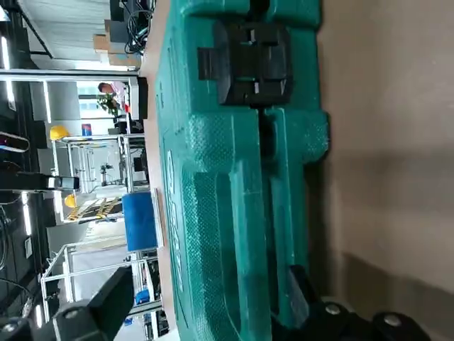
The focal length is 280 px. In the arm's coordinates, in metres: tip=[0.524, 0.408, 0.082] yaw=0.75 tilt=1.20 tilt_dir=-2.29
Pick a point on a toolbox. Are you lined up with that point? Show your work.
Toolbox: pixel (243, 122)
Going straight down, the gripper lands at: (270, 255)
Offset right in the image ≈ -0.007 m
Offset up in the image ≈ 0.080 m
Image right, in the arm's axes = (cos(yaw), sin(yaw)) = (cos(0.75), sin(0.75)) = (0.732, 0.682)
Image up, in the arm's axes = (-sin(yaw), cos(yaw)) = (-0.682, 0.732)
Move = offset right × image right + offset up × image up = -0.007 × (0.732, 0.682) + 0.080 × (-0.682, 0.732) = (-0.060, 0.054) m
New position = tip + move = (0.524, 0.408) + (-0.060, 0.054) = (0.464, 0.462) m
Distance to move = √((-0.060)² + 0.054²) = 0.081 m
Lined up (within 0.02 m)? 0.081 ≥ 0.02, so no
